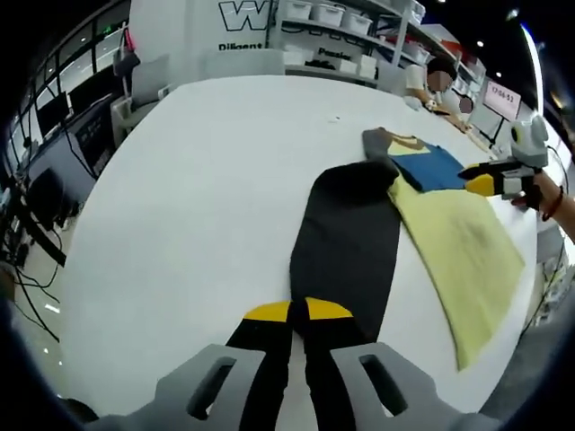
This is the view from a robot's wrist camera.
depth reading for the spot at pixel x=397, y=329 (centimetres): 12
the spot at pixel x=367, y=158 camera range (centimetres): 27
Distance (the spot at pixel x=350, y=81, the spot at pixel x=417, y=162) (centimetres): 263
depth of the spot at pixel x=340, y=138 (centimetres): 31
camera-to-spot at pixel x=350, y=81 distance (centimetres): 211
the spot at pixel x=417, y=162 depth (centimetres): 29
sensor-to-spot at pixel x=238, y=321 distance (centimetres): 12
